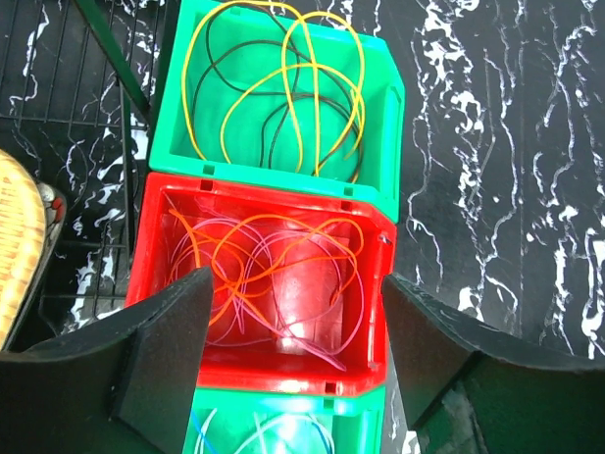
In terms of distance from the camera, does the spot at pixel (441, 54) exceed the spot at pixel (465, 317)?
yes
In terms of distance from the camera, does the spot at pixel (246, 247) exceed the spot at pixel (13, 340)?
yes
In terms of distance from the camera, does the spot at pixel (483, 210) exceed the spot at pixel (355, 434)?
yes
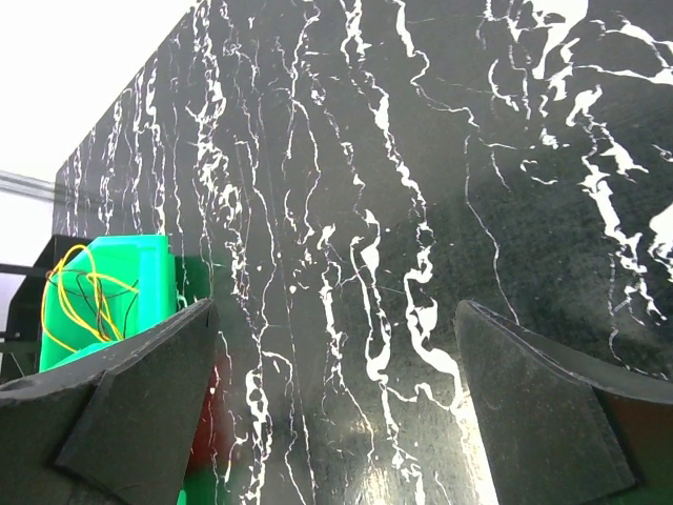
In terms of distance from the camera, does the spot at pixel (368, 484) exceed the spot at pixel (537, 216)?
yes
In terms of distance from the camera, does the spot at pixel (502, 370) exceed the spot at pixel (447, 257)?
no
In terms of distance from the camera, does the spot at pixel (226, 153) exceed the spot at pixel (546, 308)?
yes
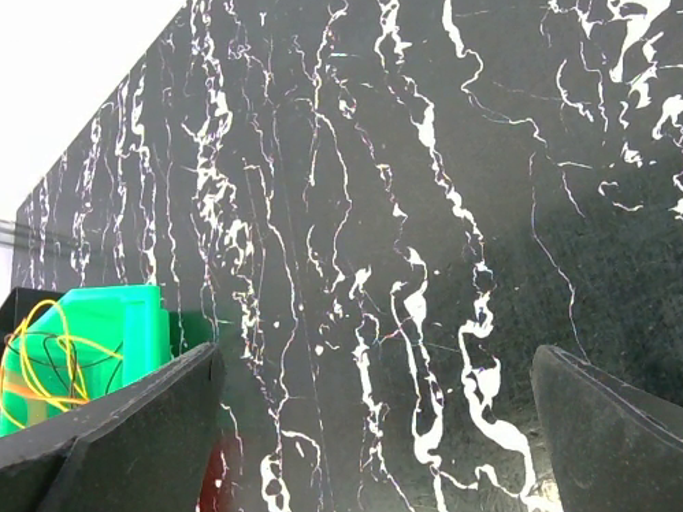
In terms of distance from the camera, does the spot at pixel (434, 433) exceed the spot at pixel (307, 56)?
no
In terms of distance from the camera, does the spot at pixel (248, 92) exceed the spot at pixel (489, 273)?
yes
In terms of distance from the camera, does the spot at pixel (156, 279) exceed the spot at pixel (74, 70)?
no
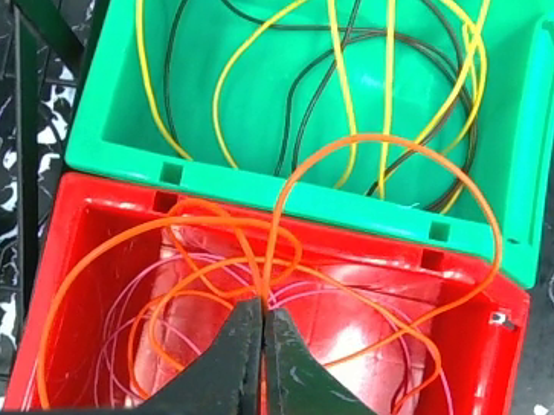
In terms of distance from the camera, does the spot at pixel (435, 252) exceed the spot at pixel (379, 283)?
no
In terms of distance from the camera, does the spot at pixel (28, 0) exceed the spot at pixel (287, 398)?
yes
In terms of distance from the camera, does the spot at pixel (72, 266) exceed the spot at pixel (406, 90)?
no
